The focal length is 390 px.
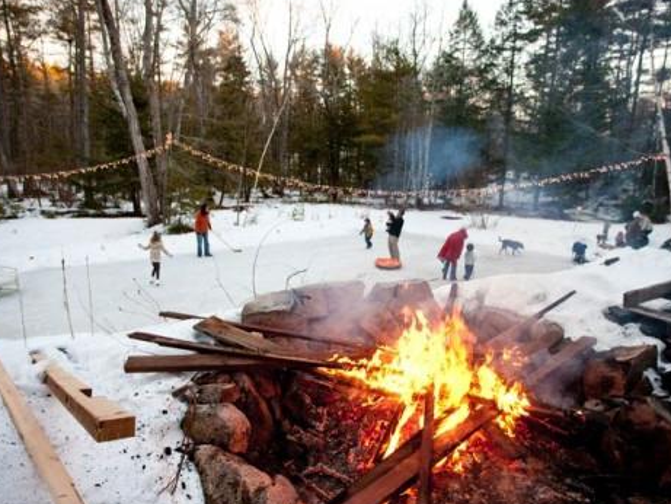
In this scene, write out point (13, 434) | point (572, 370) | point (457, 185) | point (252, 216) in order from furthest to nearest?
point (457, 185)
point (252, 216)
point (572, 370)
point (13, 434)

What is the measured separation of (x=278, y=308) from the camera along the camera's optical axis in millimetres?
5243

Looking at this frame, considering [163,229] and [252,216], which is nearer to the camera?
[163,229]

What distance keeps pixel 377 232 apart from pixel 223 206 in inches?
525

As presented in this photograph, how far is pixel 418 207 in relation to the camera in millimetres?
29813

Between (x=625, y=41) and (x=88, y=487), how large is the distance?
116 feet

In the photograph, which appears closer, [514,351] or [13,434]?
[13,434]

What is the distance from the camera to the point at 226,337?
4.50 meters

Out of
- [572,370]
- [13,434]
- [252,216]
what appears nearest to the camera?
[13,434]

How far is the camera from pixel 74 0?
24.7 meters

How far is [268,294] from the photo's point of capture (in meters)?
5.62

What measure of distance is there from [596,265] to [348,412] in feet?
26.8

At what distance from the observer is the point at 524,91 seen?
2918cm

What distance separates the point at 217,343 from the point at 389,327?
2229 millimetres

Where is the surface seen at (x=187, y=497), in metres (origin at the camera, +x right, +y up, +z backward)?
(-1.09, -1.81, -2.89)

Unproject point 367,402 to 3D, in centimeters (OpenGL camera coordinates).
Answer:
(35, -160, -411)

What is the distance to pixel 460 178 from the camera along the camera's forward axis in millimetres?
32831

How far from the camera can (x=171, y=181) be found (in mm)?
19122

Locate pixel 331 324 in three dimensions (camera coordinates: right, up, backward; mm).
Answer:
(-54, -1017, -5478)

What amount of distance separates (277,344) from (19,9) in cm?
3313

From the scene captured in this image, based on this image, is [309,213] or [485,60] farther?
[485,60]

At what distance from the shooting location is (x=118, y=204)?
84.4 feet

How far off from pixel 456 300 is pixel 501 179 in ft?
95.8
